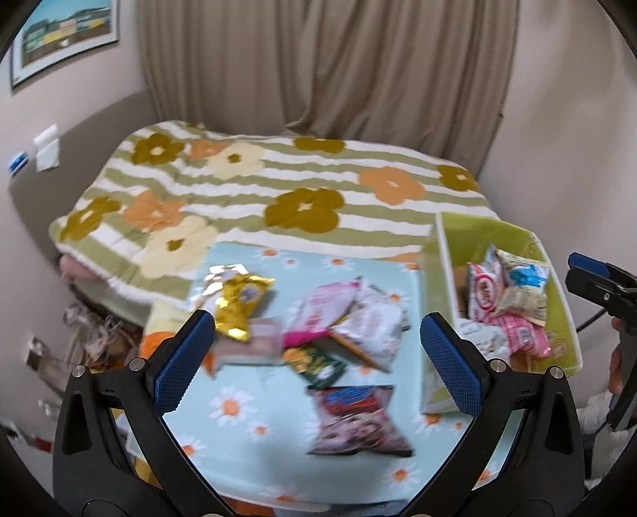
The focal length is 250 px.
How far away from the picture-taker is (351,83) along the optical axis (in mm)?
1091

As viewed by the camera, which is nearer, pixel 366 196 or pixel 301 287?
pixel 301 287

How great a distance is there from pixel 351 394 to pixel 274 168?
96.9 cm

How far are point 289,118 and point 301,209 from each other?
0.82m

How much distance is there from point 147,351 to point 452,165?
58.02 inches

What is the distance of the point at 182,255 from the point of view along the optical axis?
0.65 m

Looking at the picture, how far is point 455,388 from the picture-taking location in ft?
0.23

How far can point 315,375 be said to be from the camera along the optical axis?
0.30 metres

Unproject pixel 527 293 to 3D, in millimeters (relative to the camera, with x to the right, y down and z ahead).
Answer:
(338, 80, 284)

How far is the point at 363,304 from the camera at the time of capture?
1.090ft

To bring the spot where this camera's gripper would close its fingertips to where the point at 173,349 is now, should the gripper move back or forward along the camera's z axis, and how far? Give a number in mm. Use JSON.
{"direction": "back", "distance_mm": 58}

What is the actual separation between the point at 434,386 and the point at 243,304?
0.28 meters

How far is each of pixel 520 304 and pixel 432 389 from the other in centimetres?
20.5

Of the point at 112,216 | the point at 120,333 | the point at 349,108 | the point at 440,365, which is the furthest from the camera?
the point at 349,108

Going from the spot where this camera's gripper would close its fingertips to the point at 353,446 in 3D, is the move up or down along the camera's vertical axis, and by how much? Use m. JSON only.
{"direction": "down", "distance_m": 0.175}

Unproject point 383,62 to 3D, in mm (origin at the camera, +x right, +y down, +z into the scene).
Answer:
(341, -963, 1011)

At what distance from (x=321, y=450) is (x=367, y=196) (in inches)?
33.94

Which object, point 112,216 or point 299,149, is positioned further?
point 299,149

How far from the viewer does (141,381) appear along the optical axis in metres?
0.05

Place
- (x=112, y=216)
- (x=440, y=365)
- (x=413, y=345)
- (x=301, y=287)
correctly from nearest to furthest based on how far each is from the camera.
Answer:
(x=440, y=365) → (x=413, y=345) → (x=301, y=287) → (x=112, y=216)

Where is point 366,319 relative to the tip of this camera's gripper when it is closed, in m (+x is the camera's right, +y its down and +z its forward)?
(0.063, 0.066, 0.181)

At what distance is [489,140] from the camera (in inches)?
42.98

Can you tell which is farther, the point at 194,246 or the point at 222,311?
the point at 194,246

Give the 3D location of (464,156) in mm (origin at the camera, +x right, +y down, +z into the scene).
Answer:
(900, -537, 1256)

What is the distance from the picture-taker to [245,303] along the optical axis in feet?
1.06

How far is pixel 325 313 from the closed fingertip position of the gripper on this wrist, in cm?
19.0

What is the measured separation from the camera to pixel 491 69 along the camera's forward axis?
0.83 m
